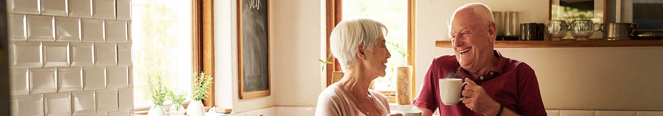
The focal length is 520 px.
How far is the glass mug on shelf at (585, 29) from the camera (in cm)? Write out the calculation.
Edges: (569, 29), (598, 30)
Real size ≈ 15.7 cm
Size in the image = √((598 - 569)² + (30 - 29)²) = 29 px
Distance = focal length × real size / size in the image = 520 × 15.7 / 29 = 281.5 cm
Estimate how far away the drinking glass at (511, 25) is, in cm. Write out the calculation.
Edges: (511, 11), (511, 40)
Real size ≈ 17.0 cm
Size in the image = 40 - 11 = 29 px
Distance = focal length × real size / size in the image = 520 × 17.0 / 29 = 304.8 cm
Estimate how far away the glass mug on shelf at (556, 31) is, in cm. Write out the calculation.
Edges: (544, 30), (569, 30)
Real size ≈ 13.7 cm
Size in the image = 569 - 544 = 25 px
Distance = focal length × real size / size in the image = 520 × 13.7 / 25 = 285.0 cm
